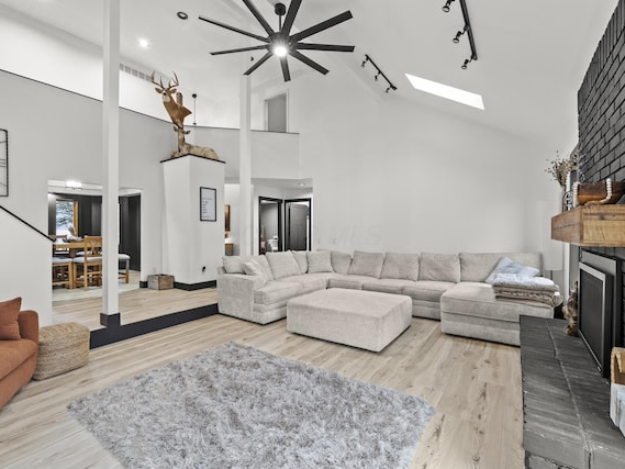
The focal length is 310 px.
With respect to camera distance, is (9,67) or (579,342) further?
(9,67)

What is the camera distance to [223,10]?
16.3 feet

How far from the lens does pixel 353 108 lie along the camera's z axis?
6571mm

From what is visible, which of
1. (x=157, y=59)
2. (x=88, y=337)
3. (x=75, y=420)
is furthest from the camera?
(x=157, y=59)

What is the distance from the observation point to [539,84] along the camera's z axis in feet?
9.48

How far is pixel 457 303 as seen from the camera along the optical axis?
372 cm

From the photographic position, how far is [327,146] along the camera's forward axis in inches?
272

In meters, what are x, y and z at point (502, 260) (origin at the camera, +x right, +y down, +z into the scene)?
(2.77, 0.38, 4.61)

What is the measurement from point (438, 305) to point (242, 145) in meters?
4.20

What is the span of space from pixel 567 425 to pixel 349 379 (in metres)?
1.56

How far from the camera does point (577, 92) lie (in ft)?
9.12

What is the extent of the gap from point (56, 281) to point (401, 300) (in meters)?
6.44

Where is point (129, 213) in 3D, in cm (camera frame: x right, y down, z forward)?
(-488, -56, 833)

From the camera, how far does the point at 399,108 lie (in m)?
5.97

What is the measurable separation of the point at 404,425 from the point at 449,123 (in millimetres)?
5015

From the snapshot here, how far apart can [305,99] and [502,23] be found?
5369 millimetres

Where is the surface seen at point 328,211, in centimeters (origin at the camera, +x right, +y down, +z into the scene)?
(36, -51, 691)

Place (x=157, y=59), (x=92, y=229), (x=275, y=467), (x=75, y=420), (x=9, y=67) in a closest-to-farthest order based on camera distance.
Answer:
(x=275, y=467) → (x=75, y=420) → (x=9, y=67) → (x=157, y=59) → (x=92, y=229)

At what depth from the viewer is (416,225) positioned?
5.87 m

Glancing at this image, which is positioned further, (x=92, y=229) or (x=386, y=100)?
(x=92, y=229)

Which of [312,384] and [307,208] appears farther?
[307,208]

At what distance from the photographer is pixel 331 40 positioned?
4.45m

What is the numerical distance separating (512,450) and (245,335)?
8.97 ft
